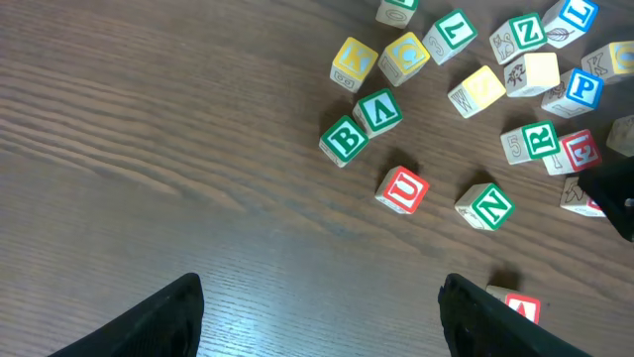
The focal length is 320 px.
The remaining forward travel before the fingers are even with the block at <353, 63> is 217mm.
To line up with the block at <353, 63>, the gripper must shift right.
For the fingers to point right at the block at <353, 63>, the wrist-cam view says move up.
